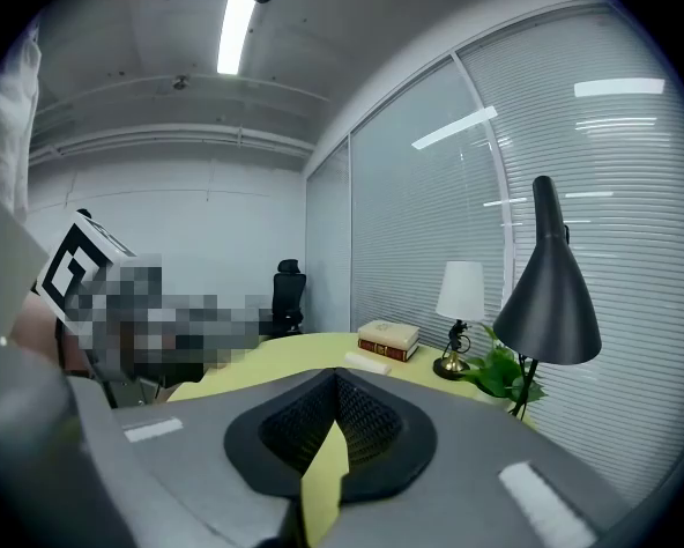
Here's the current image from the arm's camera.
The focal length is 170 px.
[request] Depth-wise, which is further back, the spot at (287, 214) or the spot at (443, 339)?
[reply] The spot at (287, 214)
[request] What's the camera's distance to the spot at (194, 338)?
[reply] About 0.10m
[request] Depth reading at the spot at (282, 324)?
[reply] About 1.90m
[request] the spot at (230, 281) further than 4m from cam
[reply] No
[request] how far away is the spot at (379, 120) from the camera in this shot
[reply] About 1.12m
